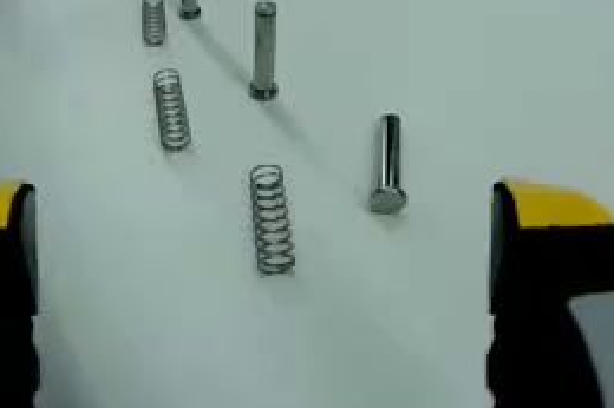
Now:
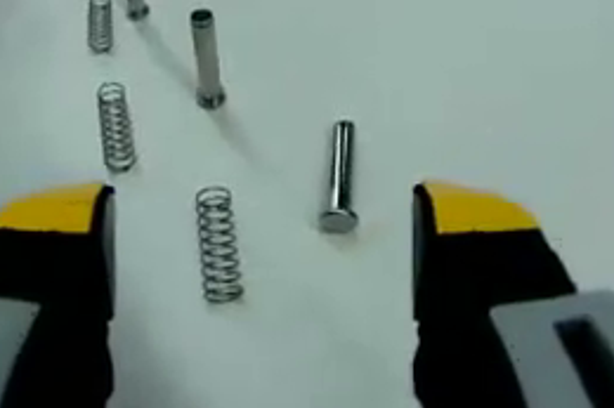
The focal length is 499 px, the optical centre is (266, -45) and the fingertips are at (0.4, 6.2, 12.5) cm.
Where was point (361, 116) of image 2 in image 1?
[403, 111]
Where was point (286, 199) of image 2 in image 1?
[336, 182]
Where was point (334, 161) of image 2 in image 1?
[381, 150]
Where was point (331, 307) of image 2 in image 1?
[380, 282]
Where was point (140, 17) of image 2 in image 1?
[192, 17]
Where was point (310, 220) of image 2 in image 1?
[359, 200]
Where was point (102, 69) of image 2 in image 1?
[156, 59]
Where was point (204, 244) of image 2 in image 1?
[256, 218]
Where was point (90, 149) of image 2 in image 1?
[144, 129]
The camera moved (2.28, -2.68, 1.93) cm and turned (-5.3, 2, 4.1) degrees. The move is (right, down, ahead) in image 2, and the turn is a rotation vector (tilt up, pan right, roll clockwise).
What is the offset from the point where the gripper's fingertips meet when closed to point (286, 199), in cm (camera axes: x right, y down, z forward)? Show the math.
In image 1: (336, 182)
Lens distortion: large, but it mostly cancels out here
With the camera's turn undone = (336, 182) rotated by (5.3, -2, -4.1) degrees = (330, 123)
Shift in y = 123 - 199 = -76 px
Pixels from centre = 123 - (-45) = 168 px
Depth = (focal length × move down - pixels from centre × move ahead) / shift = (499 × (-2.68) - 168 × 1.93) / (-76) = (-1337.32 - 324.24) / (-76) = -1661.56 / (-76) = 21.9 cm
Right of the camera ≈ 1.0 cm
Down from the camera ≈ 11.8 cm
From the fingertips = (right, down, depth) - fingertips = (1.0, 11.8, 21.9) - (0.4, 6.2, 12.5) = (0.6, 5.6, 9.4) cm
If I closed now, would that point be between the fingertips? no
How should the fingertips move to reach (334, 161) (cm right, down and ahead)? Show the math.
In image 1: (381, 150)
Lens distortion: large, but it mostly cancels out here
With the camera's turn undone = (381, 150) rotated by (5.3, -2, -4.1) degrees = (371, 90)
Shift in y = 90 - 161 = -71 px
Pixels from centre = 90 - (-45) = 135 px
Depth = (focal length × move down - pixels from centre × move ahead) / shift = (499 × (-2.68) - 135 × 1.93) / (-71) = (-1337.32 - 260.55) / (-71) = -1597.87 / (-71) = 22.5 cm
Right of the camera ≈ 3.3 cm
Down from the camera ≈ 10.0 cm
From the fingertips = (right, down, depth) - fingertips = (3.3, 10.0, 22.5) - (0.4, 6.2, 12.5) = (2.9, 3.8, 10.0) cm
If I closed now, would that point be between the fingertips? no
